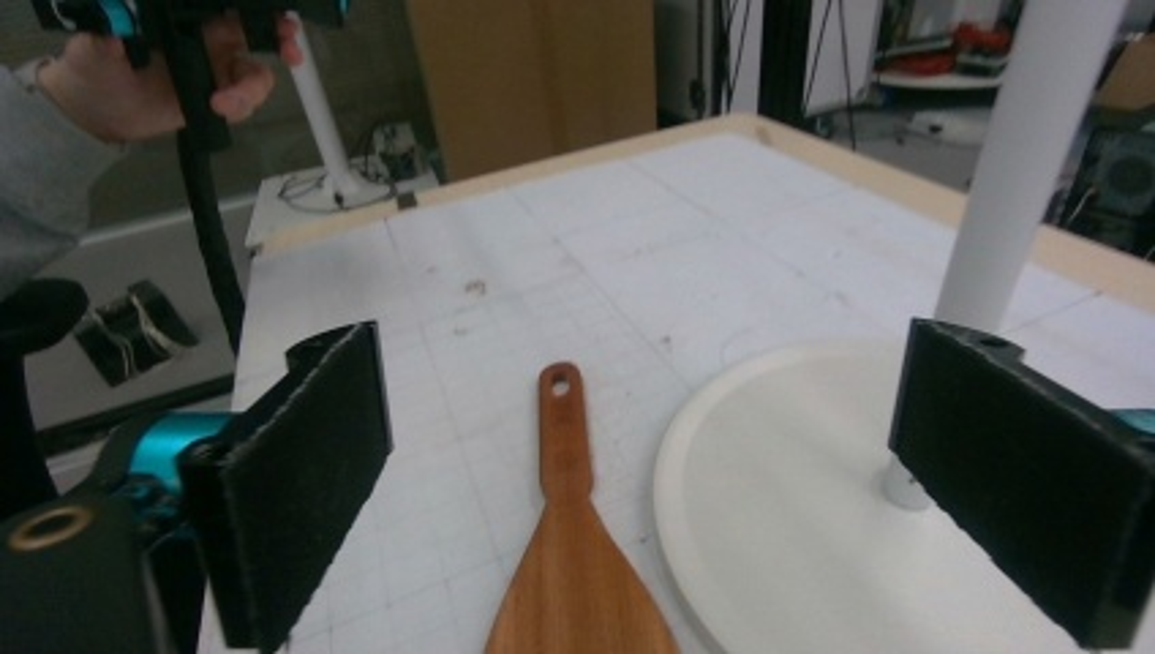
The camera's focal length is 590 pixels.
- the handle at (x=567, y=472) camera range: 277 millimetres
- the handle at (x=567, y=472) width across: 23 millimetres
- distance from camera to the wooden spatula at (x=578, y=606): 225 millimetres
